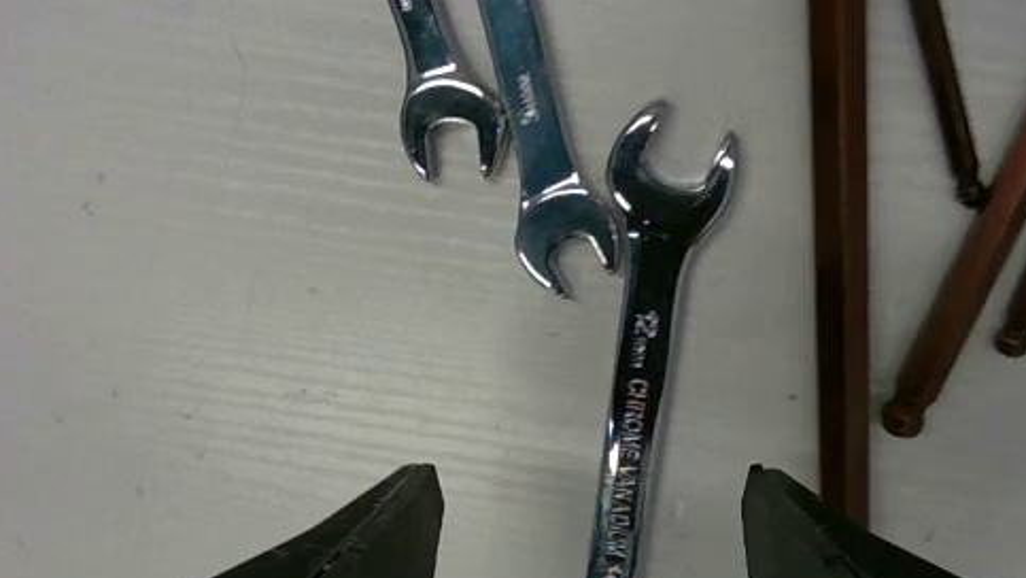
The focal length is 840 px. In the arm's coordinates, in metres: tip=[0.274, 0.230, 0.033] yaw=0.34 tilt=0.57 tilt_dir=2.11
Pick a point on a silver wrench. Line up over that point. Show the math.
Silver wrench: at (559, 211)
Where the gripper would land: (606, 427)
Gap right in the image ≈ -0.009 m
Gap up in the image ≈ 0.044 m
Image right, in the arm's axes = (cos(yaw), sin(yaw)) = (cos(0.34), sin(0.34)) = (0.943, 0.333)
Image up, in the arm's axes = (-sin(yaw), cos(yaw)) = (-0.333, 0.943)
Move = gap right × image right + gap up × image up = -0.009 × (0.943, 0.333) + 0.044 × (-0.333, 0.943) = (-0.023, 0.038) m
Goal = tip + move = (0.274, 0.230) + (-0.023, 0.038) = (0.251, 0.268) m
Length of the move = √((-0.023)² + 0.038²) = 0.044 m
Lined up to begin with (within 0.02 m)? 0.044 ≥ 0.02, so no
